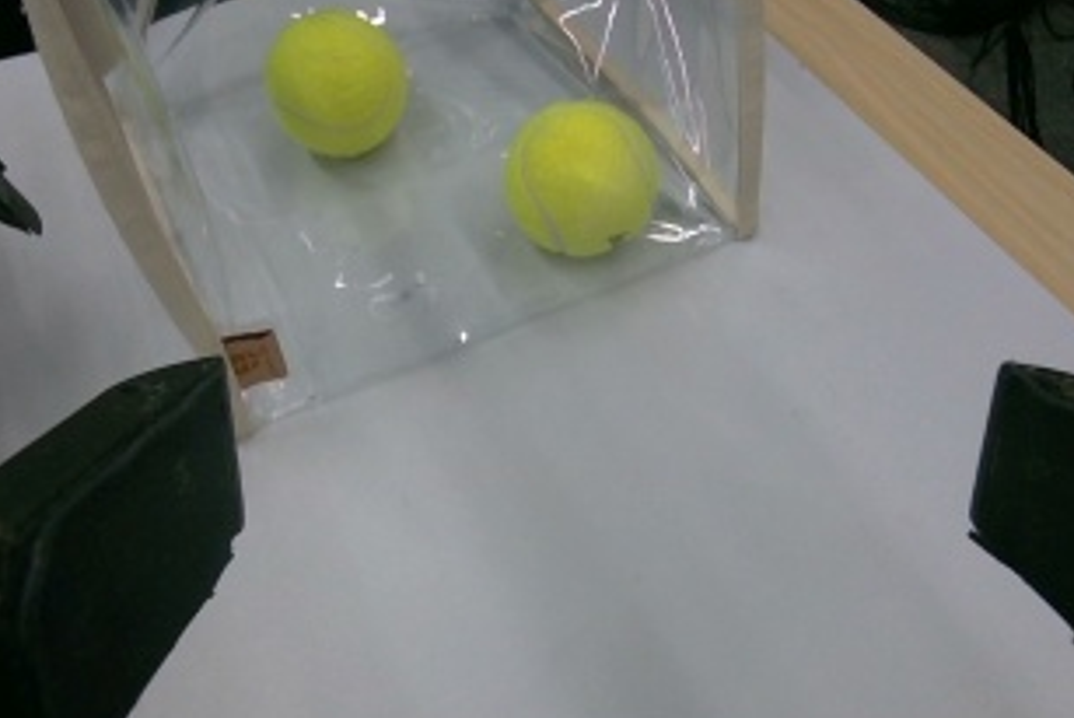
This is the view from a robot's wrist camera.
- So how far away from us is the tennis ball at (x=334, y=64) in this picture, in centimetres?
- 34.6 centimetres
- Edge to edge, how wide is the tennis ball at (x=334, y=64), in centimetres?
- 6.5 centimetres
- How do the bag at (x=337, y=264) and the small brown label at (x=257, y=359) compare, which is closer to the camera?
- the small brown label
